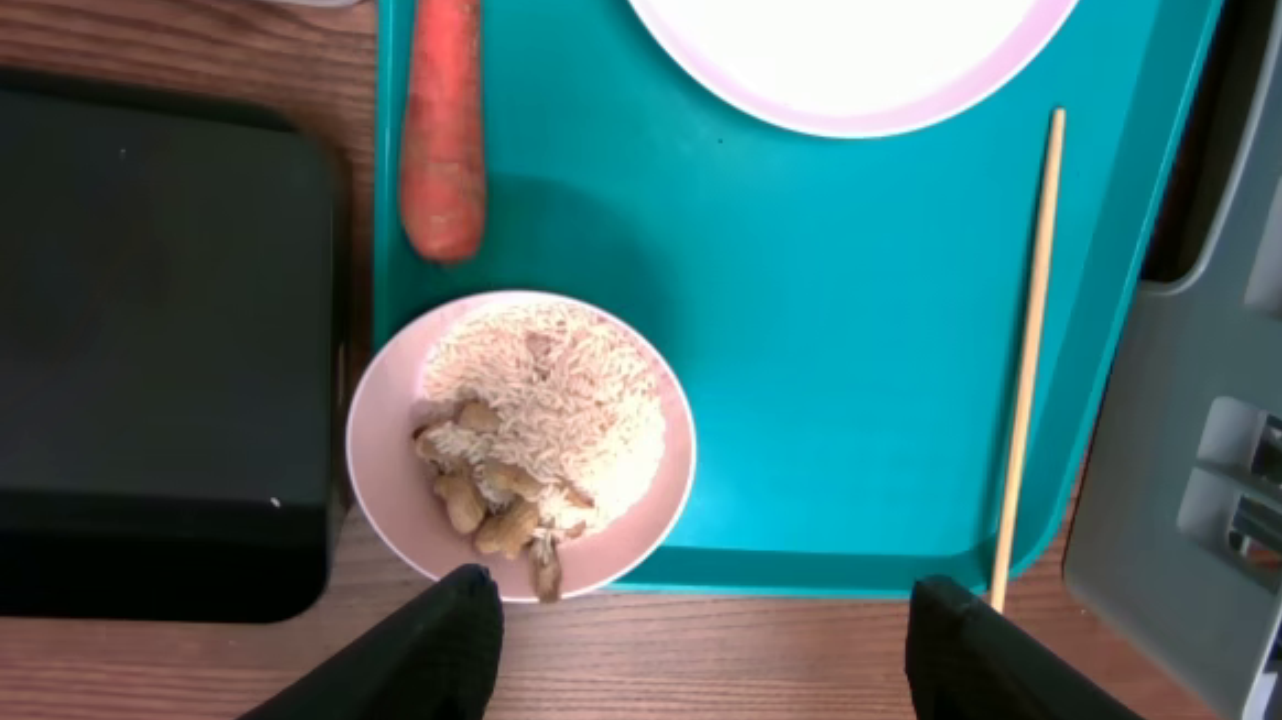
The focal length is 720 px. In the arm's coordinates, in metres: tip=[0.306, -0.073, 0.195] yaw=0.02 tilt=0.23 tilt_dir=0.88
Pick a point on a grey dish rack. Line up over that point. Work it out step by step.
Grey dish rack: at (1241, 544)
Going straight down, the gripper lands at: (627, 297)
Gap right in the image: about 0.227 m
Gap up in the image: about -0.086 m
Image right, in the arm's axes = (cos(yaw), sin(yaw)) = (cos(0.02), sin(0.02)) = (1.000, 0.020)
Image up, in the arm's axes = (-sin(yaw), cos(yaw)) = (-0.020, 1.000)
Move = gap right * image right + gap up * image up = 0.227 * (1.000, 0.020) + (-0.086) * (-0.020, 1.000) = (0.229, -0.081) m
Goal = tip + move = (0.306, -0.073) + (0.229, -0.081) = (0.535, -0.154) m
Length of the move = sqrt(0.229^2 + (-0.081)^2) = 0.243 m
Lined up before moving (within 0.02 m)? 0.243 >= 0.02, so no
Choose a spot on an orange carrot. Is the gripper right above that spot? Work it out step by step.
Orange carrot: at (443, 128)
Going straight down, the gripper lands at: (627, 297)
Gap right in the image: about -0.060 m
Gap up in the image: about 0.064 m
Image right, in the arm's axes = (cos(yaw), sin(yaw)) = (cos(0.02), sin(0.02)) = (1.000, 0.020)
Image up, in the arm's axes = (-sin(yaw), cos(yaw)) = (-0.020, 1.000)
Move = gap right * image right + gap up * image up = -0.060 * (1.000, 0.020) + 0.064 * (-0.020, 1.000) = (-0.061, 0.063) m
Goal = tip + move = (0.306, -0.073) + (-0.061, 0.063) = (0.245, -0.010) m
Length of the move = sqrt((-0.061)^2 + 0.063^2) = 0.088 m
Lined up (within 0.02 m)? 0.088 >= 0.02, so no
